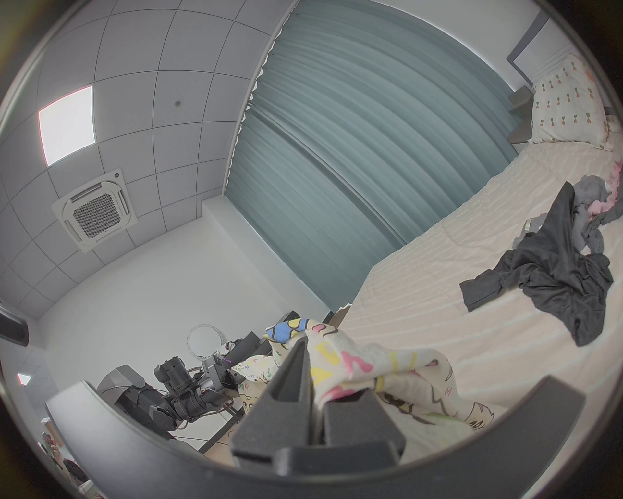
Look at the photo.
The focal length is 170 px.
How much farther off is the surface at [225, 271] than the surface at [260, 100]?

~0.94 m

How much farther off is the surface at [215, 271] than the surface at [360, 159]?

~1.06 m

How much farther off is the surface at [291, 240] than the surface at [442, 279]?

~1.84 m

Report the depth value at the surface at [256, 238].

~2.76 m

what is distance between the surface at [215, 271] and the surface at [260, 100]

~2.52 m

